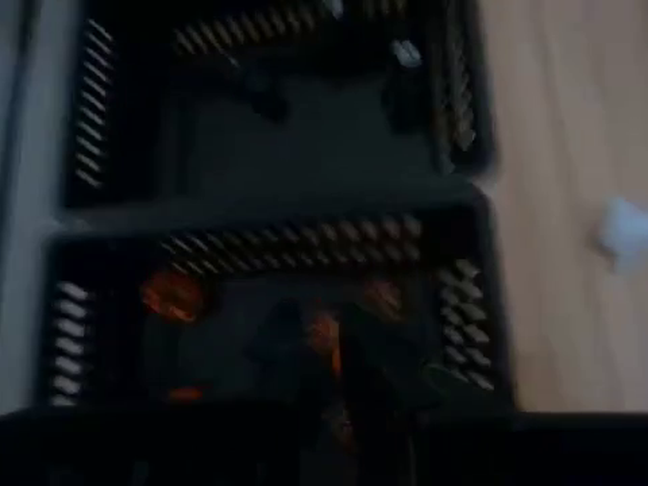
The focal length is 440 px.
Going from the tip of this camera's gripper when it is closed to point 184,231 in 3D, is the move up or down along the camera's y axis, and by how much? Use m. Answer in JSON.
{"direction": "up", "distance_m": 0.024}

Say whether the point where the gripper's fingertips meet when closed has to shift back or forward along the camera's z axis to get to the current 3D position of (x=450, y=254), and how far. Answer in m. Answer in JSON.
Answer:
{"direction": "forward", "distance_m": 0.043}

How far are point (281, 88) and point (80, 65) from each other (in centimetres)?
8.7

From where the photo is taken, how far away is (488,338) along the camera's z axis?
0.412 feet

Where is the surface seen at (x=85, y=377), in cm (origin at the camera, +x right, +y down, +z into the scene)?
(-9.3, 5.2, 16.5)

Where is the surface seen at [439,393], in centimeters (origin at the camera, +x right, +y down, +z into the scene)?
(1.7, 2.2, 6.4)

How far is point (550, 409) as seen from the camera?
160mm

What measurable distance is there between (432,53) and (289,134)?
0.07 metres

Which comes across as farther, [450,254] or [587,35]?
[587,35]

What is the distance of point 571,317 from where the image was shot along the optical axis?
0.17m

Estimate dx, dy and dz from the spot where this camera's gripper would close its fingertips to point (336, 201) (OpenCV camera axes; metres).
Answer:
(-0.001, -0.033, 0.026)

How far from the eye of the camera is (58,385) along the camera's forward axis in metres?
0.15

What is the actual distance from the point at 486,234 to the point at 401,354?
0.208ft

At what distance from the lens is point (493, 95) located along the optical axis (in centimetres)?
18.8

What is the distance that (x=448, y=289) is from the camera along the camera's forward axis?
15.5 cm

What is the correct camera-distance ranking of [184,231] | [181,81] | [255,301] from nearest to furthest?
[184,231] → [255,301] → [181,81]

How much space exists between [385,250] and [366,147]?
55 millimetres

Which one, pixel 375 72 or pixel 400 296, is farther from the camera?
pixel 375 72

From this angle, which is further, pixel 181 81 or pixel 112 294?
pixel 181 81

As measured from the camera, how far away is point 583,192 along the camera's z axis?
6.81 inches

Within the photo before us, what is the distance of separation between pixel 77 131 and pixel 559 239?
0.636 feet

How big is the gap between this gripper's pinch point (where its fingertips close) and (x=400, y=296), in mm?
73

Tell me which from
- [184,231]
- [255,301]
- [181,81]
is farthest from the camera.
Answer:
[181,81]

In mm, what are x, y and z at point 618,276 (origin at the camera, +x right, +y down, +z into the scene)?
(108, 12, 165)

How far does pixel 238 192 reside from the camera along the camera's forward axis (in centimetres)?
20.0

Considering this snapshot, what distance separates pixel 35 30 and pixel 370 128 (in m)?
0.21

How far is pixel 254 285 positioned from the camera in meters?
0.19
